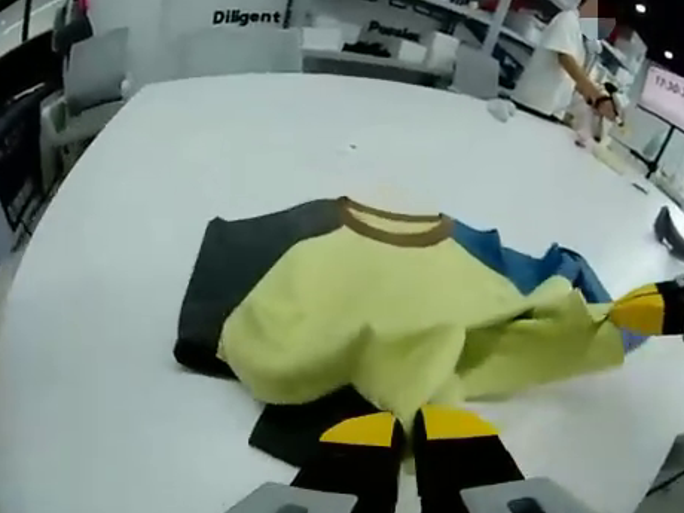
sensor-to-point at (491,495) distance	47 millimetres
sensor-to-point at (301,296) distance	238 millimetres
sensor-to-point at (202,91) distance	654 millimetres
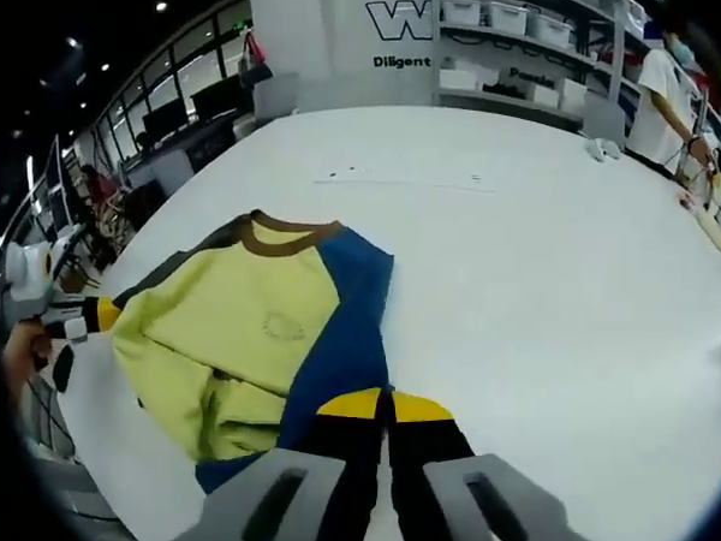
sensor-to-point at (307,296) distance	229 millimetres
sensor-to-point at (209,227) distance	356 millimetres
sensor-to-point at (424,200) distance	320 millimetres
